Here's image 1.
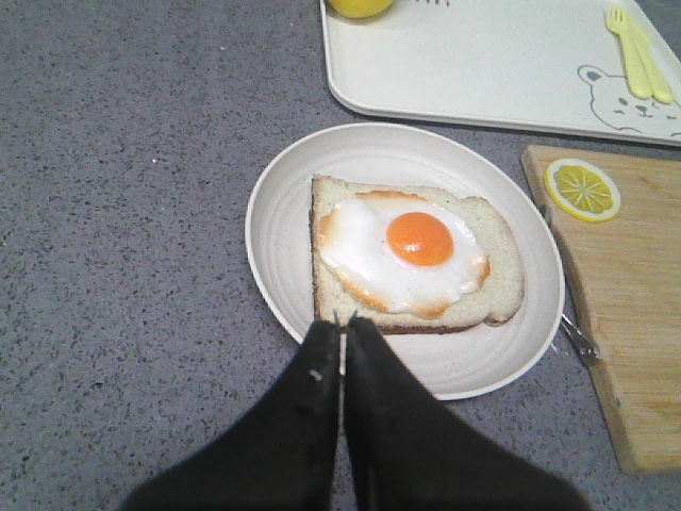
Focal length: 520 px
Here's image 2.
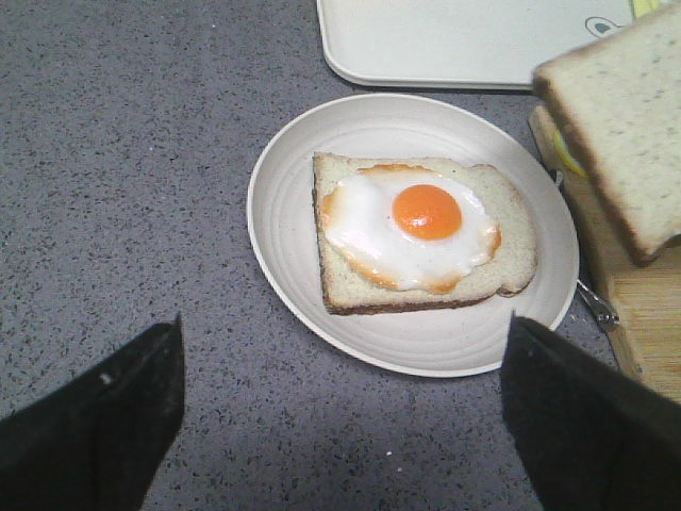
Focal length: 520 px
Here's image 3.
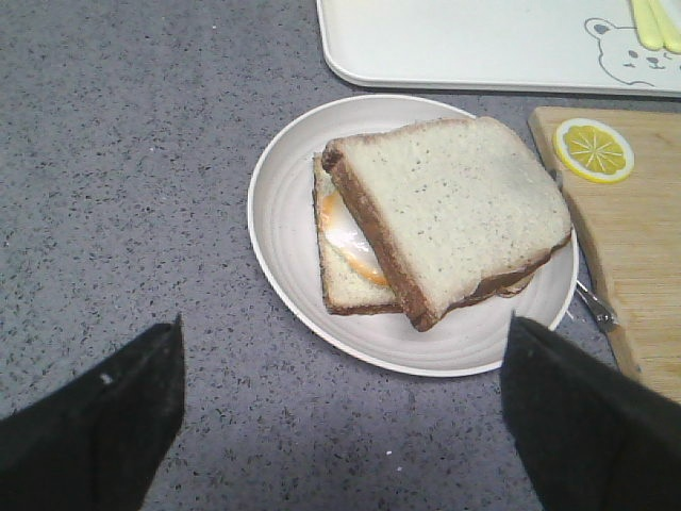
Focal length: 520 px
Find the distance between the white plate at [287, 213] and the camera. Around 12.7 inches.
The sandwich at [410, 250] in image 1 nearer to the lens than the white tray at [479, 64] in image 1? Yes
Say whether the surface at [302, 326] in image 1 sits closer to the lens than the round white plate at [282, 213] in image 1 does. Yes
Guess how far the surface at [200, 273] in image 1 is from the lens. Maybe 11.9 inches.
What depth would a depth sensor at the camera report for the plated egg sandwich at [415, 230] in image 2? I'd say 11.9 inches.
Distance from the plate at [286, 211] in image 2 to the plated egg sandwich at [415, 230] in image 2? About 3.2 inches apart.
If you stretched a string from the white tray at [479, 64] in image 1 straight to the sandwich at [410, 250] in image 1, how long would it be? roughly 10.3 inches
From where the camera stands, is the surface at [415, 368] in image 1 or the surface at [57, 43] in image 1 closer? The surface at [415, 368] in image 1, it seems.
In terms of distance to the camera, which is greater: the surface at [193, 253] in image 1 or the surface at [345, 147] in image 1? It would be the surface at [345, 147] in image 1.
